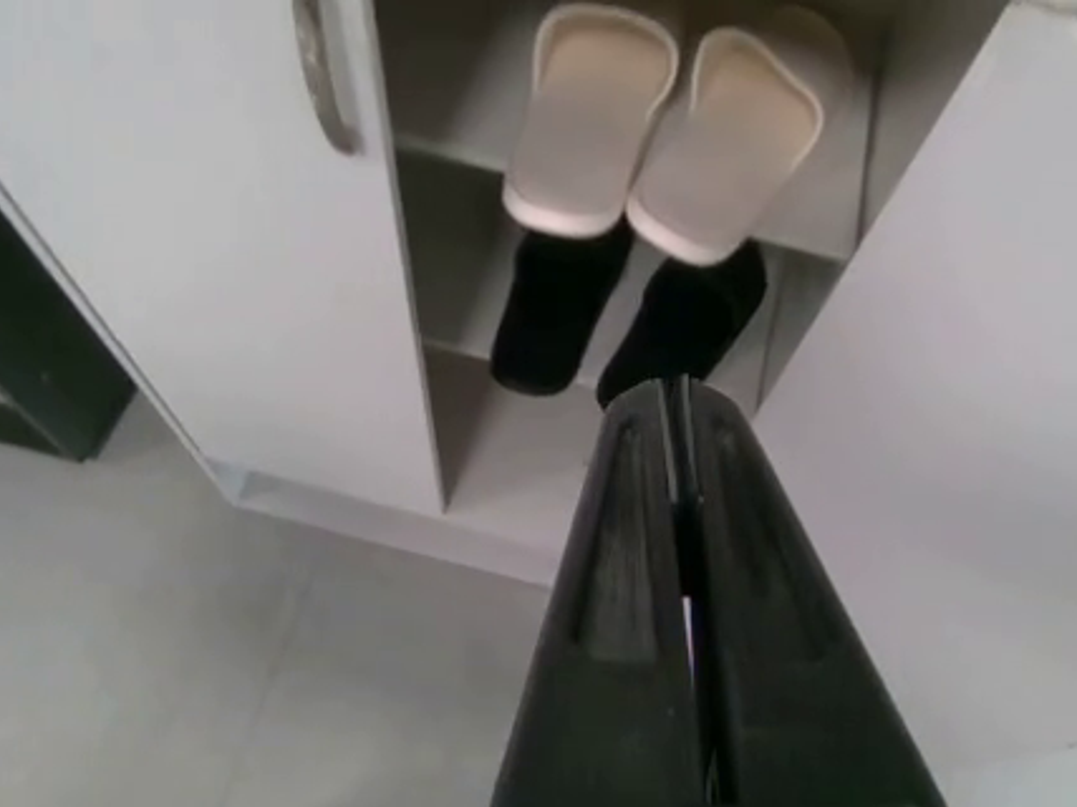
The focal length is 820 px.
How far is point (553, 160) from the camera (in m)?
0.52
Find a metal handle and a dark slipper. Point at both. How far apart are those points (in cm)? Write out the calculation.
Metal handle: pixel (319, 54), depth ≈ 39.3 cm
Dark slipper: pixel (571, 268), depth ≈ 76.2 cm
Gap in the image plane ≈ 10.5 cm
Depth gap = 76.2 - 39.3 = 36.9 cm
Distance = sqrt(gap in the image plane^2 + depth gap^2) = sqrt(10.5^2 + 36.9^2) = 38.4 cm
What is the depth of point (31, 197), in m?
0.57
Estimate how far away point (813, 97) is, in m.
0.56
